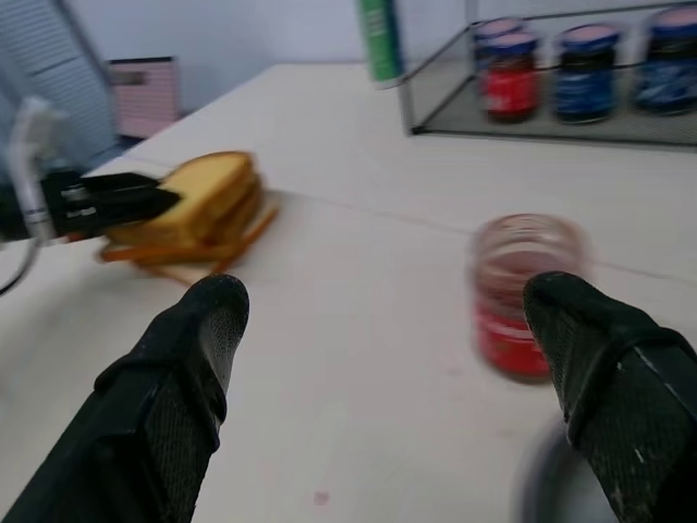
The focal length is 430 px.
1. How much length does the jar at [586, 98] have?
9.0 cm
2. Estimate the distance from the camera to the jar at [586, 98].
41.5 cm
